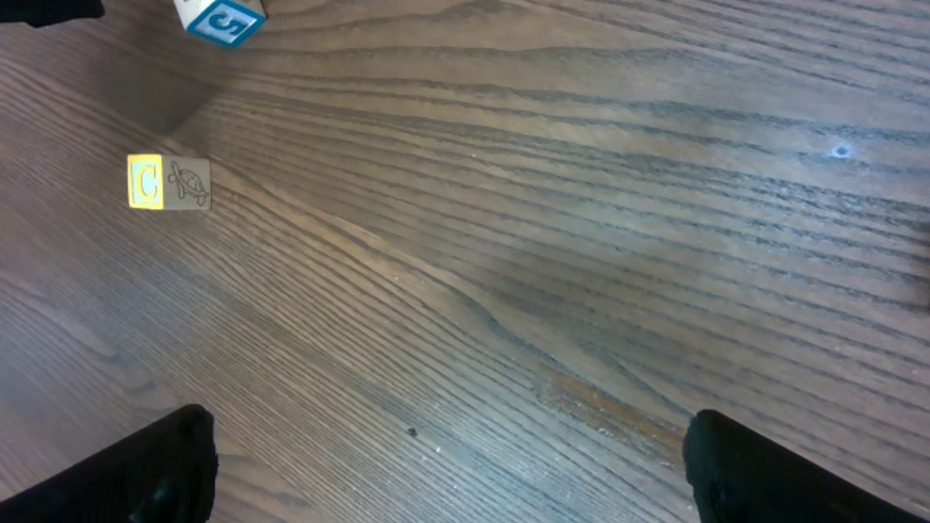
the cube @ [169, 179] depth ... 26 centimeters.
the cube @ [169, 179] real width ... 3 centimeters.
